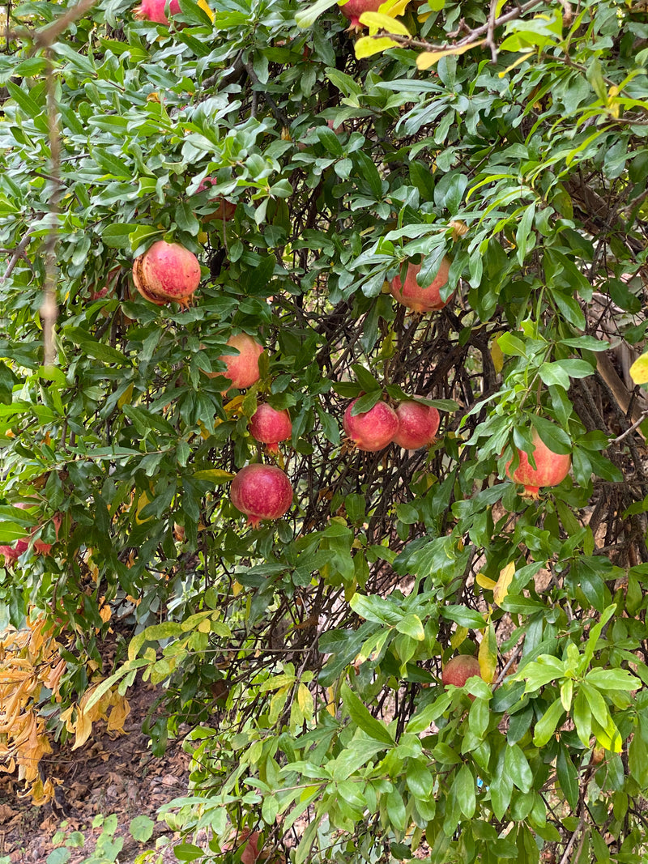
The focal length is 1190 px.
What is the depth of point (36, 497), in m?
1.638
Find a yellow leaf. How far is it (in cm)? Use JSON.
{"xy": [488, 654], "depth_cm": 149.5}
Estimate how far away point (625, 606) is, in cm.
156.4
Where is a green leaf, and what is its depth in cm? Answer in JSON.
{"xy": [568, 776], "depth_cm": 139.0}
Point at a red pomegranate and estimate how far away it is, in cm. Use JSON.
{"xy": [543, 468], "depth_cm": 140.9}
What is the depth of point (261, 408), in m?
1.659
